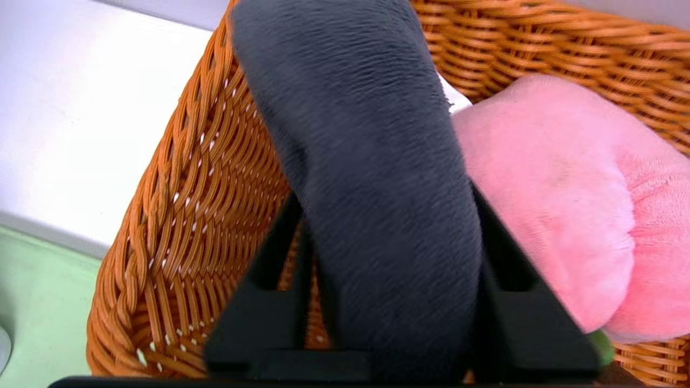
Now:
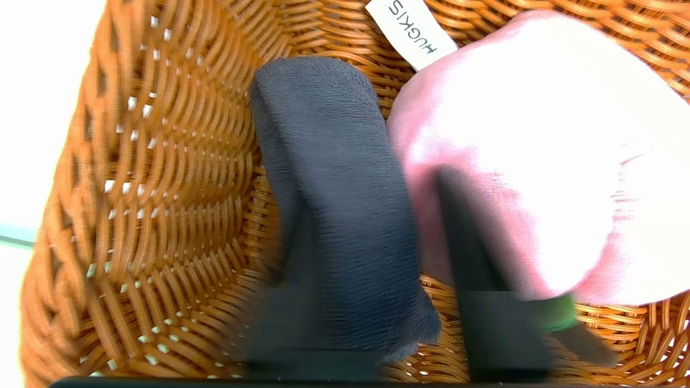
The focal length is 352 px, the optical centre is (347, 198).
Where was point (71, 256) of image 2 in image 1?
[141, 245]
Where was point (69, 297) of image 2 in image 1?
[134, 277]
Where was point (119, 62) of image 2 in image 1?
[199, 108]
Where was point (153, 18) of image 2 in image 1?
[226, 80]
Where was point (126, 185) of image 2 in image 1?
[188, 200]
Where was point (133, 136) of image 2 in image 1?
[199, 163]
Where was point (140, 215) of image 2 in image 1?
[194, 228]
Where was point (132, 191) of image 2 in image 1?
[192, 206]
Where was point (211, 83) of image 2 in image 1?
[261, 132]
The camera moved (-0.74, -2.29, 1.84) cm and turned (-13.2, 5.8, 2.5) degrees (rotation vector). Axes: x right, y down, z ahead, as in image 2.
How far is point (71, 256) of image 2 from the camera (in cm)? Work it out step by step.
In image 1: (141, 245)
Lens distortion: small
Without the rotation = (141, 245) rotated by (13.2, -5.8, -2.5) degrees = (92, 174)
Shift in y = 174 − 256 = -82 px
Pixels from centre = 174 − 198 = -24 px
Depth = (focal length × move down − pixels from centre × move ahead) ÷ shift = (352 × (-2.29) − (-24) × 1.84) ÷ (-82) = (-806.08 − (-44.16)) ÷ (-82) = -761.92 ÷ (-82) = 9.3 cm
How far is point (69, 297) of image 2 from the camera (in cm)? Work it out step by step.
In image 1: (134, 277)
Lens distortion: small
Without the rotation = (134, 277) rotated by (13.2, -5.8, -2.5) degrees = (91, 207)
Shift in y = 207 − 297 = -90 px
Pixels from centre = 207 − 198 = 9 px
Depth = (focal length × move down − pixels from centre × move ahead) ÷ shift = (352 × (-2.29) − 9 × 1.84) ÷ (-90) = (-806.08 − 16.56) ÷ (-90) = -822.64 ÷ (-90) = 9.1 cm
